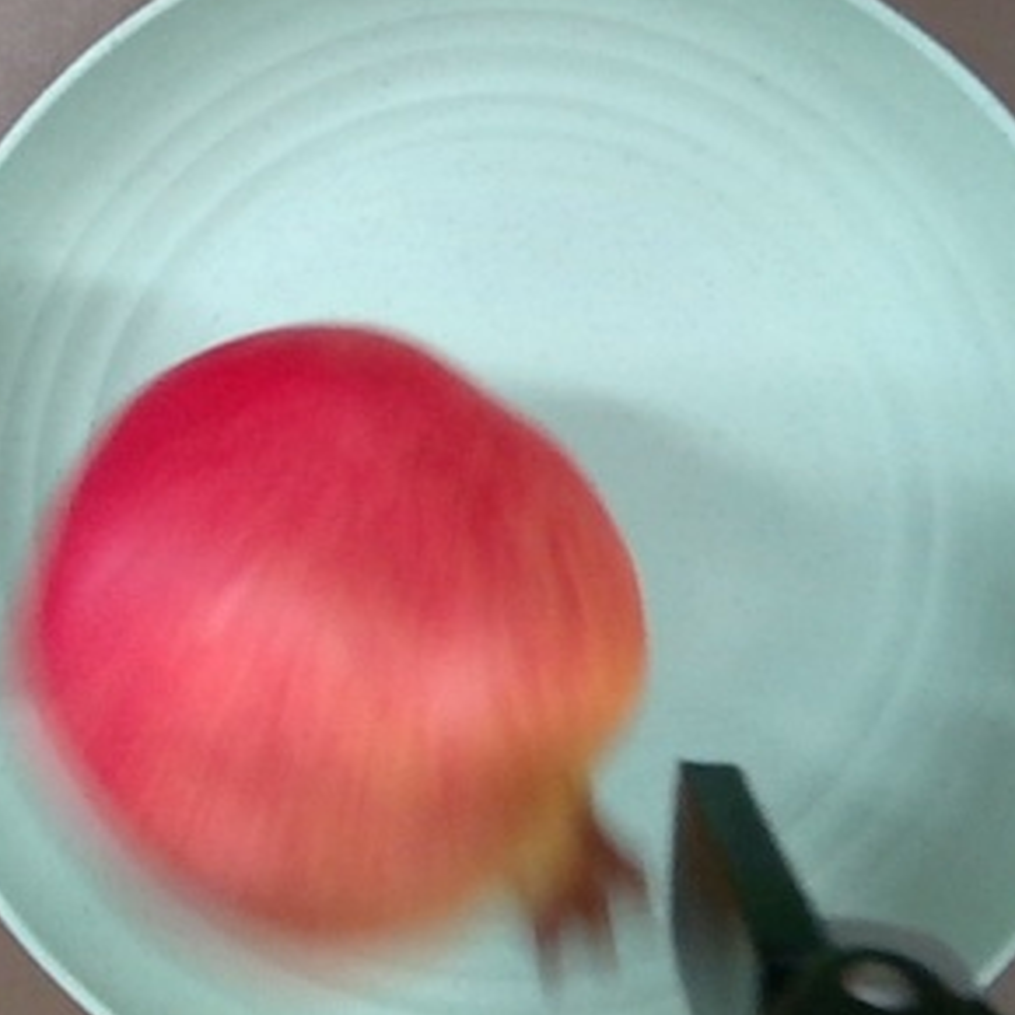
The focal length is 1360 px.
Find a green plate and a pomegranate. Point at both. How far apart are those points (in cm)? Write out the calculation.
Green plate: pixel (883, 306), depth ≈ 25.9 cm
Pomegranate: pixel (341, 638), depth ≈ 19.6 cm
Difference in the image plane ≈ 11.2 cm
Depth difference = 25.9 - 19.6 = 6.3 cm
Total distance = √(difference in the image plane² + depth difference²) = √(11.2² + 6.3²) = 12.9 cm
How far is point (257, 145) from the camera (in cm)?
26.1
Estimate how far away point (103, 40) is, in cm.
24.9
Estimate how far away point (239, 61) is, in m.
0.257
